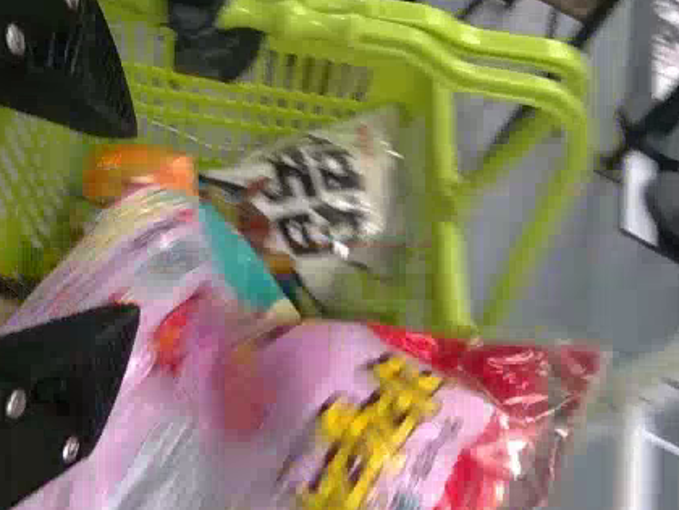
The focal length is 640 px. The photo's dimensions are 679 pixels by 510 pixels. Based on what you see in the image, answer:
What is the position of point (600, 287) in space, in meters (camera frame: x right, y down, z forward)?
(0.693, 0.086, 1.674)

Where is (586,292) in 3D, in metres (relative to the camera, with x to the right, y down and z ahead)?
(0.644, 0.097, 1.649)

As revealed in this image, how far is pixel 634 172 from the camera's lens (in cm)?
196.5

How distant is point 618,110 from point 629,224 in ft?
1.744

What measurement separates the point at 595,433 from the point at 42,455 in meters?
0.225

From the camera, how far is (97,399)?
0.153 m

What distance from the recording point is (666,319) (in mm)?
1679

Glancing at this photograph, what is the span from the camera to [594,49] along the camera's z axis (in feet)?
7.593

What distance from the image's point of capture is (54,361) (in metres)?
0.139

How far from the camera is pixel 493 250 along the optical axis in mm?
1623

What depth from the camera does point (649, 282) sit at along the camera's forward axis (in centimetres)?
173.4

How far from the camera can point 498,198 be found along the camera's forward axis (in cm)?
172.7

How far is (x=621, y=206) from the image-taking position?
1865 millimetres

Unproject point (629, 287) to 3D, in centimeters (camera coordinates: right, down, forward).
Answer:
(78.7, 8.8, 170.6)
